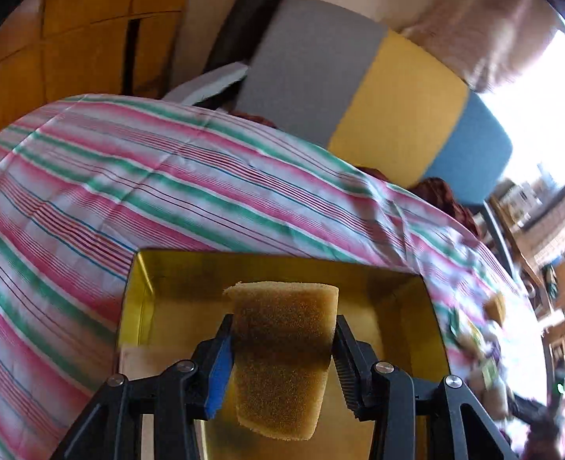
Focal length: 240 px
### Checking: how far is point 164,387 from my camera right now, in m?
Roughly 0.057 meters from the viewpoint.

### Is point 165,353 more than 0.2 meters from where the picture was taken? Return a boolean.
false

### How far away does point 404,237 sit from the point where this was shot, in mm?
Approximately 326 millimeters.

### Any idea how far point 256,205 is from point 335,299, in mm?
Somewhere around 205 millimeters.

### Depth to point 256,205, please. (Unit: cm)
Maybe 28.6 centimeters.

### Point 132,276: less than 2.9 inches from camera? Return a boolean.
false

